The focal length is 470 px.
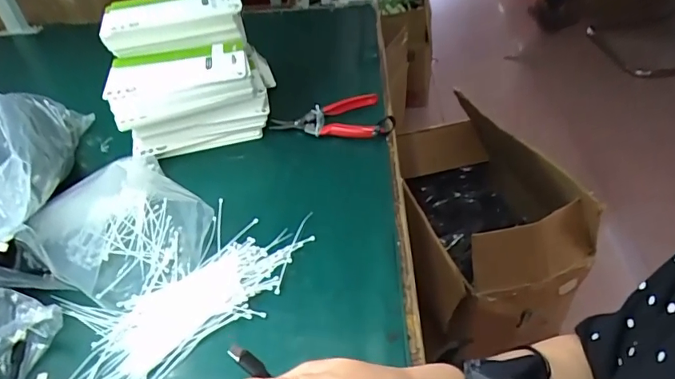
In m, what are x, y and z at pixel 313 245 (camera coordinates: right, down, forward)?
(-0.026, 0.062, 0.528)

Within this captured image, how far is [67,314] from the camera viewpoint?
1.566ft

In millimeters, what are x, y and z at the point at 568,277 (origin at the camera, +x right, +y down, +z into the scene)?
(512, 194, 1044)

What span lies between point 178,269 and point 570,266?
0.864m

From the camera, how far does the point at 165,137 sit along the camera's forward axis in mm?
638

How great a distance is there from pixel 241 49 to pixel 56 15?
977 millimetres

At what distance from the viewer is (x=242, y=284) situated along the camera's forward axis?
483 millimetres

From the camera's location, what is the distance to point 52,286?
1.555ft

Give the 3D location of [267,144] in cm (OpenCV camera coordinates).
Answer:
(-10.0, -6.4, 67.1)

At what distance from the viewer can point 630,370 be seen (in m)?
0.289

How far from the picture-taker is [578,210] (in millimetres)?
1000

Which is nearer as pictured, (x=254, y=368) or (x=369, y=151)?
(x=254, y=368)

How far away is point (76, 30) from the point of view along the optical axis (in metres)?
0.987

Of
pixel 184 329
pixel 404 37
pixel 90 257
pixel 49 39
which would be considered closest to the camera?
pixel 184 329

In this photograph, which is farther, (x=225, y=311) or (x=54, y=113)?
(x=54, y=113)

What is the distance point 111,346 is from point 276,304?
160 millimetres

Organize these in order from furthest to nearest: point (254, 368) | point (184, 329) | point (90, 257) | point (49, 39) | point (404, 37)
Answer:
point (404, 37) → point (49, 39) → point (90, 257) → point (184, 329) → point (254, 368)

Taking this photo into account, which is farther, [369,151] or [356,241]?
[369,151]

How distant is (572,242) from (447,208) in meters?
0.483

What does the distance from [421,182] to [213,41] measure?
2.937 ft

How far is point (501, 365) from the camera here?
331 mm

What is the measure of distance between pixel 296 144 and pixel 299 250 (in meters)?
0.200

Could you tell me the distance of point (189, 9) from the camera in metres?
0.643
